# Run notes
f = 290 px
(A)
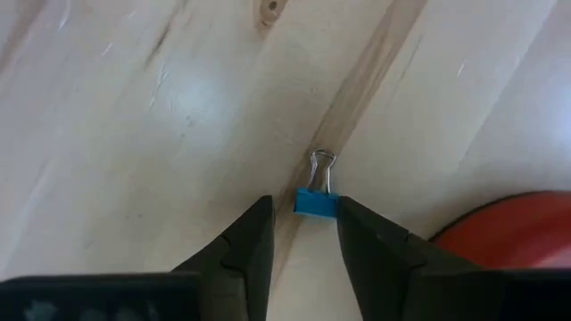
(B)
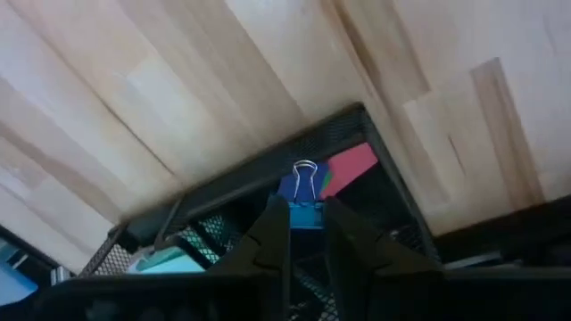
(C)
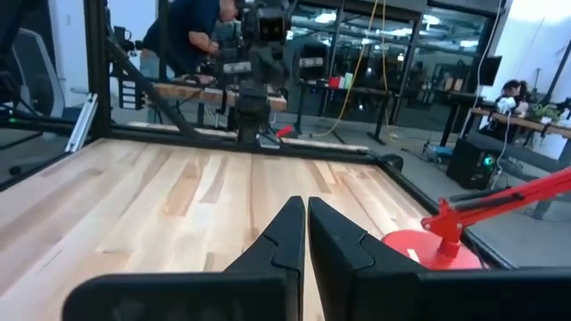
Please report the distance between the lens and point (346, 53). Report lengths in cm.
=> about 465.5 cm
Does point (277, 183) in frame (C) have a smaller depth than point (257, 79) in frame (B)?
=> nope
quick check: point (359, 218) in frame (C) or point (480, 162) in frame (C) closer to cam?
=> point (359, 218) in frame (C)
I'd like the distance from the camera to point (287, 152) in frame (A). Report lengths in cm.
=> about 10.7 cm
